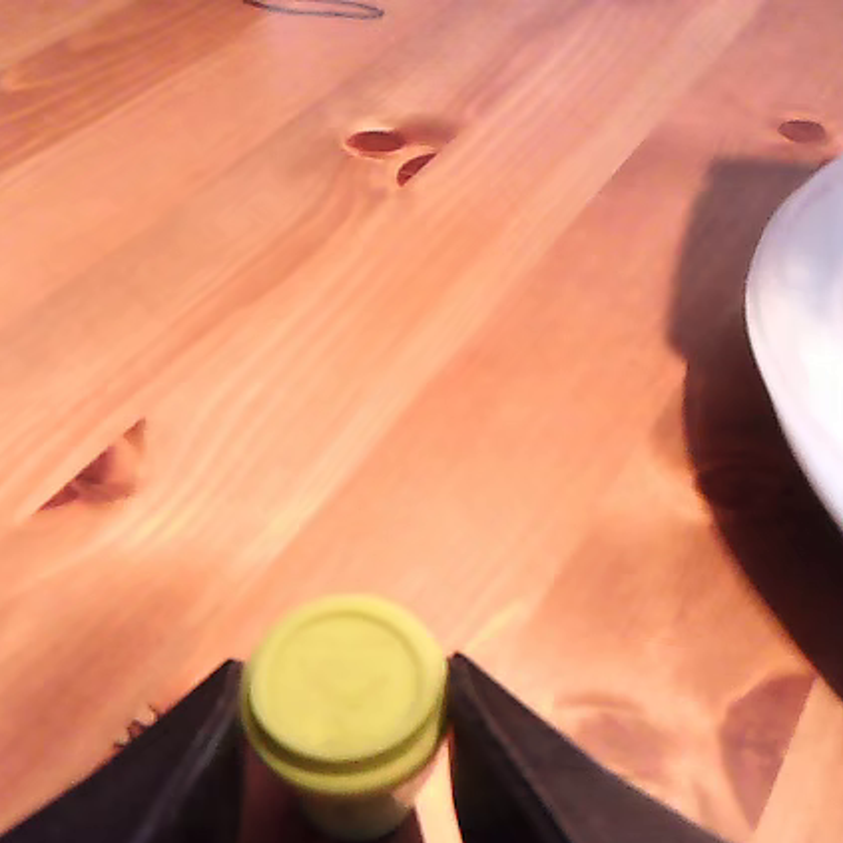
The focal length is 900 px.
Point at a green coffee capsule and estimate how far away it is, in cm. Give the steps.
Pixel: (343, 702)
Edges: (284, 620), (417, 784)
Size in the image = √((417 - 284)² + (784 - 620)²) = 211 px
Real size ≈ 2.9 cm
Depth = focal length · real size / size in the image = 900 · 2.9 / 211 = 12.4 cm
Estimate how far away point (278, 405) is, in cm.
20.6
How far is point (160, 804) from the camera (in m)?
0.090
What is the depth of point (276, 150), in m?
0.275
